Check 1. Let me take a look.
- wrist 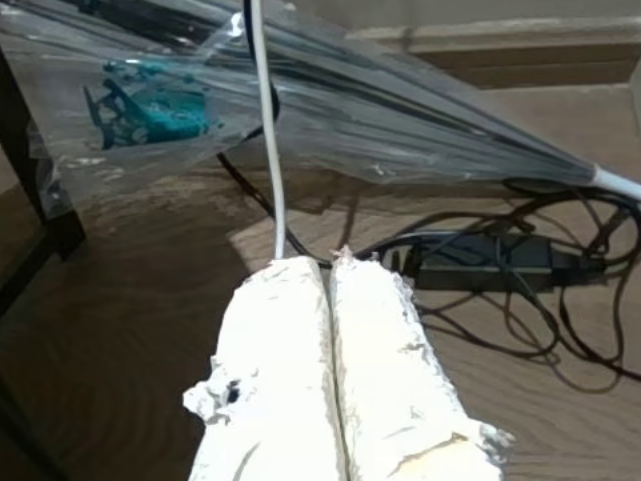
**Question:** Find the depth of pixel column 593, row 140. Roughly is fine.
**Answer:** I'd say 85 centimeters.

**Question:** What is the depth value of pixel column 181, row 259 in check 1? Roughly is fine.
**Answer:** The depth is 79 centimeters.

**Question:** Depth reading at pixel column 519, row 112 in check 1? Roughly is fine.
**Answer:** Roughly 87 centimeters from the viewpoint.

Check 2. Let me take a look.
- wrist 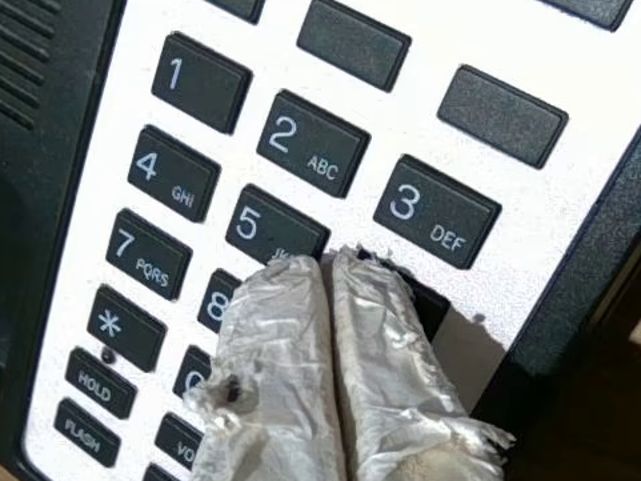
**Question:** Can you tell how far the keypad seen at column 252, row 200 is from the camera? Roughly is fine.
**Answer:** Its depth is about 13 centimeters.

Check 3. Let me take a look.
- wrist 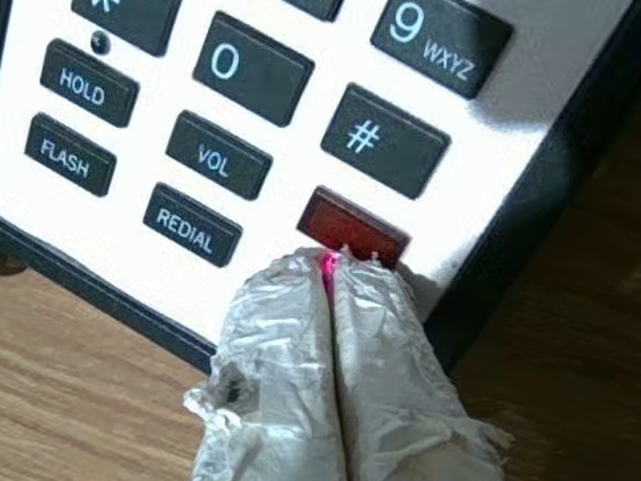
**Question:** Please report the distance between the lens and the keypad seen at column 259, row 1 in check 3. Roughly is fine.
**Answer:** It's roughly 12 centimeters from the lens.

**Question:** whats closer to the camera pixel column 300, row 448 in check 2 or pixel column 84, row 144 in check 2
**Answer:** Pixel column 300, row 448 in check 2 is in front.

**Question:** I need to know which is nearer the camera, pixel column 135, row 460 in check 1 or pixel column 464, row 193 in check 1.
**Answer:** Pixel column 135, row 460 in check 1, by the look of it.

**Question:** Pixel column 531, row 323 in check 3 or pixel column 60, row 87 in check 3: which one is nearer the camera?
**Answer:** It looks like pixel column 60, row 87 in check 3 is nearer.

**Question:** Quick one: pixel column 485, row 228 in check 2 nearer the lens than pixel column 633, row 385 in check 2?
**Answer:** yes

